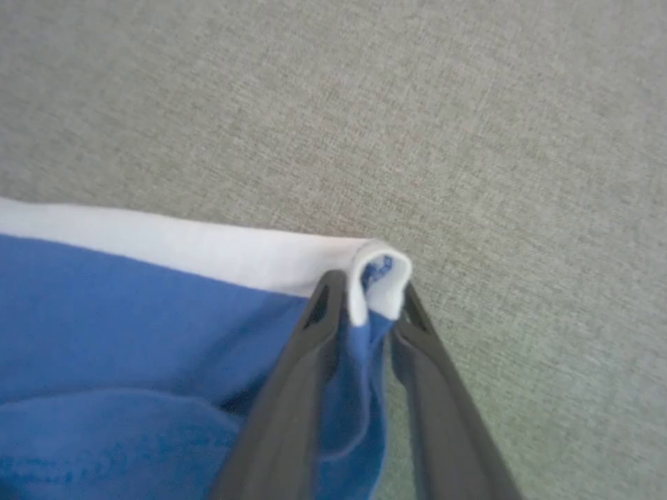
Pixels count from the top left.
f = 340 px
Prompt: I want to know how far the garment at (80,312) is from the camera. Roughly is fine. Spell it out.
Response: nine centimetres

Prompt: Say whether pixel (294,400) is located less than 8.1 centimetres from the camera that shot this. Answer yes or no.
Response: yes

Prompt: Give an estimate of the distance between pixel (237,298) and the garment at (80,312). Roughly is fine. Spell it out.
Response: four centimetres

